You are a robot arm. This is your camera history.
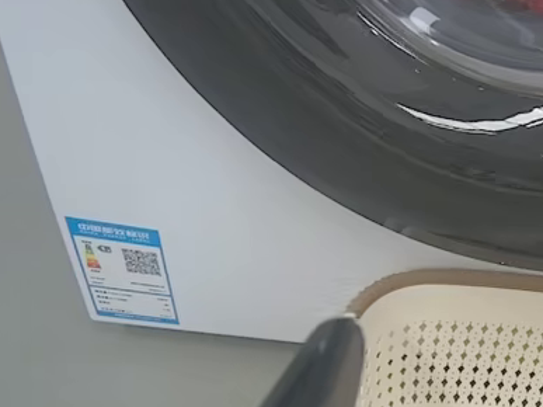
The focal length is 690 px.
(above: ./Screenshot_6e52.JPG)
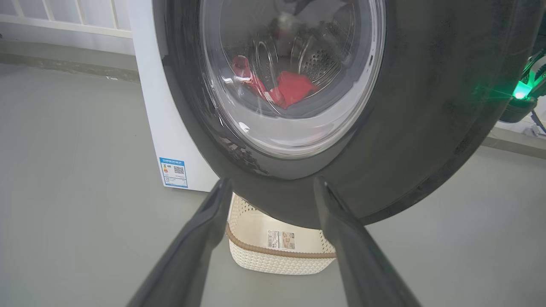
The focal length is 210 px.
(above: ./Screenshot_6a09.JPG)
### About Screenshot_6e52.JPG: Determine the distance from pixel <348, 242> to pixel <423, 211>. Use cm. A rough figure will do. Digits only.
10

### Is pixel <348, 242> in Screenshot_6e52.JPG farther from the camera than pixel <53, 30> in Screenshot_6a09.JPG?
No

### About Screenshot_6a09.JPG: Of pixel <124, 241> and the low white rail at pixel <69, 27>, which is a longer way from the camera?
low white rail at pixel <69, 27>

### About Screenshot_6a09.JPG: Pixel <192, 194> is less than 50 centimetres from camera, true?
No

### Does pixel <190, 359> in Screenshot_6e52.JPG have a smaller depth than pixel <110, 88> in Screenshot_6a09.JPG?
Yes

